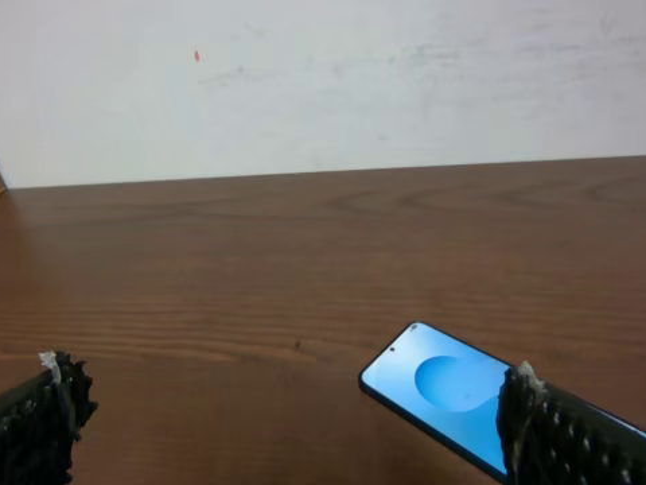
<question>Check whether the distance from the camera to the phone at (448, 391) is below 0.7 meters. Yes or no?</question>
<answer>yes</answer>
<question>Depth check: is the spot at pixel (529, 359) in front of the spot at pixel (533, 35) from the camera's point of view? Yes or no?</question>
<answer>yes</answer>
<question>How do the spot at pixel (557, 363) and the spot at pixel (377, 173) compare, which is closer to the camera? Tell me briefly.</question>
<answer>The spot at pixel (557, 363) sits closer.</answer>
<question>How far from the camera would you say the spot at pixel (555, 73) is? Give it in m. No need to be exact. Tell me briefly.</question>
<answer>The camera is 0.54 meters from the spot at pixel (555, 73).</answer>
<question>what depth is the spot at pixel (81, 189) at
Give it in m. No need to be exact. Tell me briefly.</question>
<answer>About 0.63 meters.</answer>
